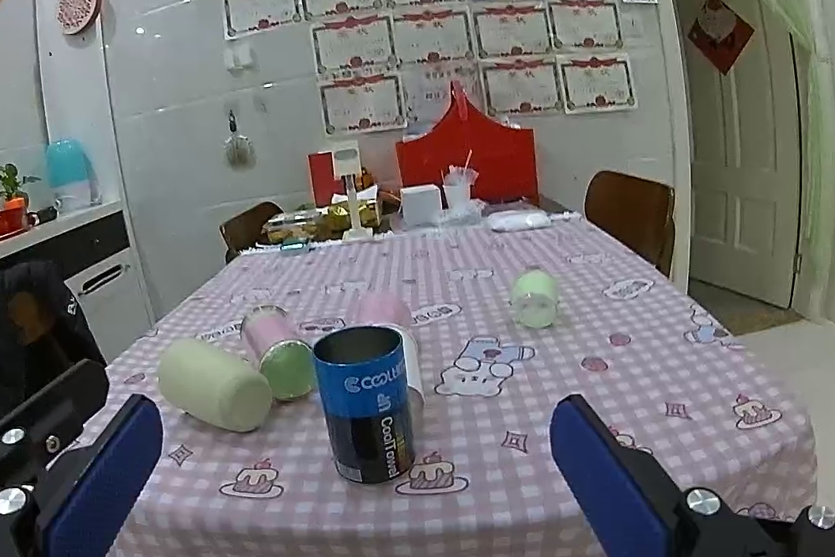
I'm curious how wide the blue cup at x=372, y=388 is.
A. 3.6 centimeters
B. 6.1 centimeters
C. 2.2 centimeters

B

For the small potted plant at x=11, y=183 and the blue cup at x=372, y=388, which is farther from the camera?
A. the blue cup
B. the small potted plant

B

need distance the blue cup at x=372, y=388 to the small potted plant at x=11, y=183
A. 350.4 centimeters
B. 164.3 centimeters
C. 77.0 centimeters

B

